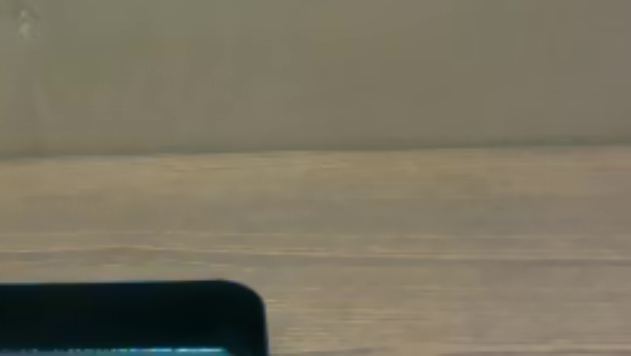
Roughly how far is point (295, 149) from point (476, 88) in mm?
146

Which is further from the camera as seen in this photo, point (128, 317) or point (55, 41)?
point (55, 41)

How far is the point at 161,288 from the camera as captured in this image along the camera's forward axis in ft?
1.236

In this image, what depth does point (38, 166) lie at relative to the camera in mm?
604

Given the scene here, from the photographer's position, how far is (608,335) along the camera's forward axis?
427 millimetres

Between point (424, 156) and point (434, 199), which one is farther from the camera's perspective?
point (424, 156)

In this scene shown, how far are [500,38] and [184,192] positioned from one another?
26.1 cm

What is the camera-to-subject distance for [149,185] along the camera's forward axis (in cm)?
57.5

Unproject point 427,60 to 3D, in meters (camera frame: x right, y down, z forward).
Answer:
(0.081, -0.090, 0.613)

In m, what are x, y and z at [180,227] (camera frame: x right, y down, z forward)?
(-0.093, 0.034, 0.519)

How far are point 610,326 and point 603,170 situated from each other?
20.0 centimetres

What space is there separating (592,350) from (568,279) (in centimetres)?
6.5

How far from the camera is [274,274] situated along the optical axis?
467mm

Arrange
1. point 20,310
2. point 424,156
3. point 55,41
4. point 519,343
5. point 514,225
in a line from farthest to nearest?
1. point 424,156
2. point 55,41
3. point 514,225
4. point 519,343
5. point 20,310

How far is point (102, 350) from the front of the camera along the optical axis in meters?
0.387

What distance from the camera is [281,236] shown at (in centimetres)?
50.9

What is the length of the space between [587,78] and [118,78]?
35.8cm

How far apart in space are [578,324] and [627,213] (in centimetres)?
14.3

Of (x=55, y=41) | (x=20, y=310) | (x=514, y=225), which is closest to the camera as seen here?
(x=20, y=310)

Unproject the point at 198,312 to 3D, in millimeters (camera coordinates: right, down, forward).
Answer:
(-59, 68, 383)

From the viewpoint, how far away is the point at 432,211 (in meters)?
0.549

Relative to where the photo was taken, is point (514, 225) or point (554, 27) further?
point (554, 27)

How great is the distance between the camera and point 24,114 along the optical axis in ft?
1.982
